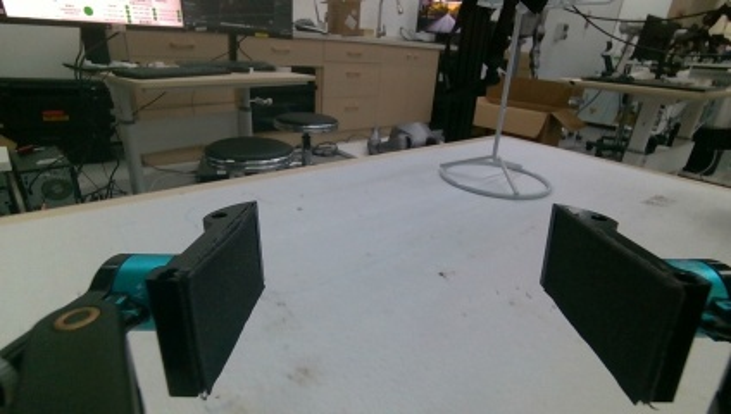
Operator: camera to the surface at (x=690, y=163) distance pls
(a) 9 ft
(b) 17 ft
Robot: (a)
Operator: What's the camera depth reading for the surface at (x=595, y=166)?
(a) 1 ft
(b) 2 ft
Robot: (b)
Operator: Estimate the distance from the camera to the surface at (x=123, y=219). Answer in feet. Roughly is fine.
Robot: 1 ft
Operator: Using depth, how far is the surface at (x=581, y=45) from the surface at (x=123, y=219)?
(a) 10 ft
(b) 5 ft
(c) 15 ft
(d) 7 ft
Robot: (c)
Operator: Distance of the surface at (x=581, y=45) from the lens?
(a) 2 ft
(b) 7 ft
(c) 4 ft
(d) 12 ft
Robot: (d)
